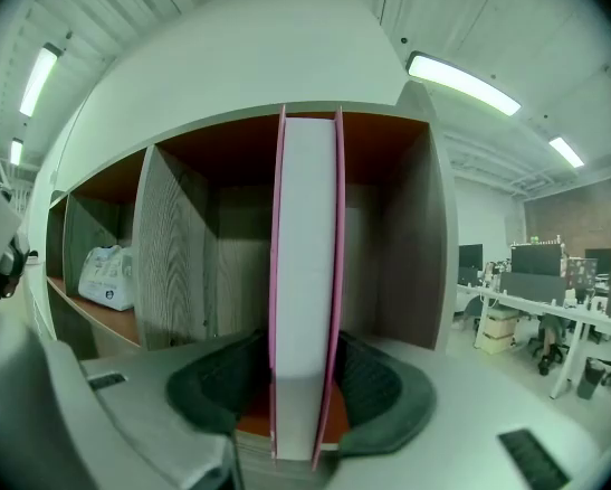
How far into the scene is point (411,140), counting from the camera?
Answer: 11.9 centimeters
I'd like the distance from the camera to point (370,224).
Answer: 22.2 centimeters
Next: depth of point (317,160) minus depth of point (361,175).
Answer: -11.0 centimeters
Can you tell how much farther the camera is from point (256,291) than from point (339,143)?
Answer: 14.8 centimeters
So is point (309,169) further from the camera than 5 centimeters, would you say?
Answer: yes
